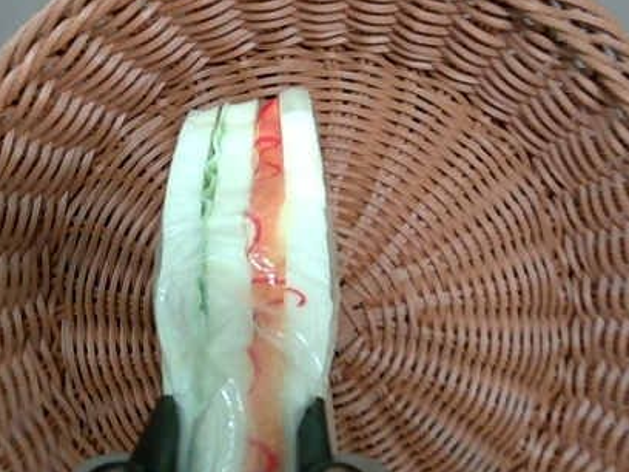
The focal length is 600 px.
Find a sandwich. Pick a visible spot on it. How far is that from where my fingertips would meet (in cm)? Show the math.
Where the fingertips would meet: pixel (243, 428), depth ~ 16.3 cm
Sandwich: pixel (247, 321), depth ~ 15.5 cm
Forward = object depth - fingertip depth = 15.5 - 16.3 = -0.8 cm
Right of the fingertips ~ 0.2 cm
Down from the fingertips ~ -3.0 cm
Straight-line distance = sqrt(forward**2 + right**2 + down**2) = sqrt((-0.8)**2 + 0.2**2 + (-3.0)**2) = 3.1 cm
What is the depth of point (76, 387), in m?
0.24
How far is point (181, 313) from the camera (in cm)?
15.7
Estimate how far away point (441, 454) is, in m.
0.25
